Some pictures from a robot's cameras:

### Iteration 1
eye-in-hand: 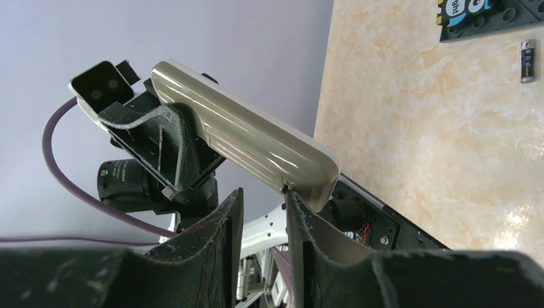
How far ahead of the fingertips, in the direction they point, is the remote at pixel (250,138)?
0.8 inches

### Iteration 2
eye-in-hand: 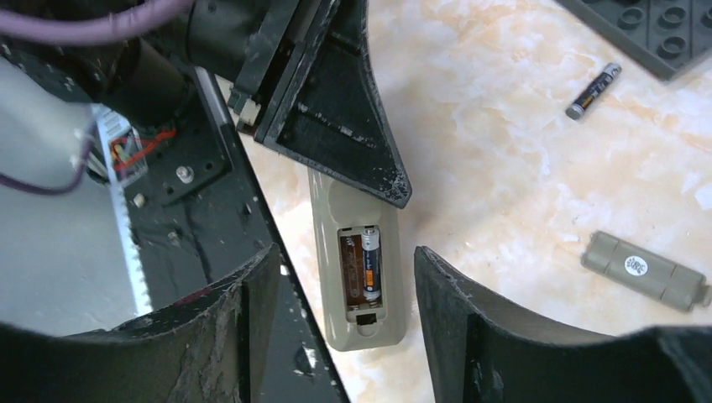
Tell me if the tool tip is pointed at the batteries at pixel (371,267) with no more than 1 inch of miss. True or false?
false

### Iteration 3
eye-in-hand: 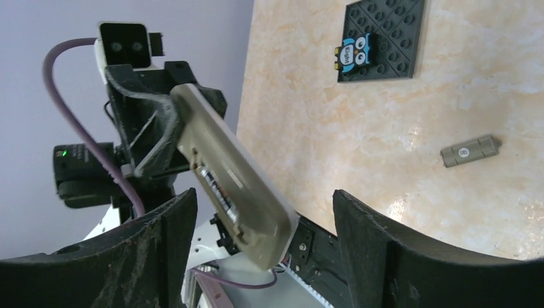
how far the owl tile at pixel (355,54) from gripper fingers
13.8 inches
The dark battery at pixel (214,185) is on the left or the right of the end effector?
left
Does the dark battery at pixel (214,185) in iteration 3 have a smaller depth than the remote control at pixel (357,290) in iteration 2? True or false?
true
